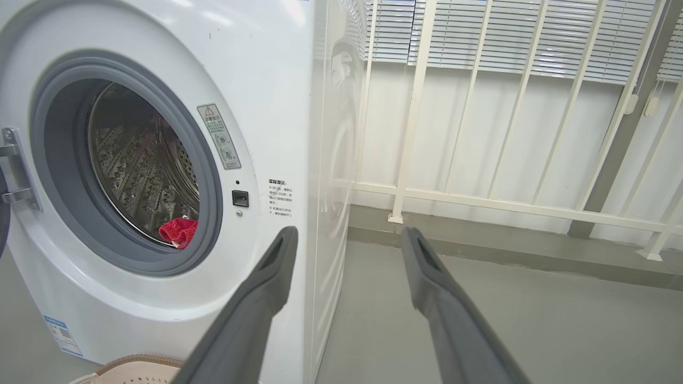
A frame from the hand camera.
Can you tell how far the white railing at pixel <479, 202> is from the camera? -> It's 1.091 m away.
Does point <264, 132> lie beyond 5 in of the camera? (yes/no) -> Yes
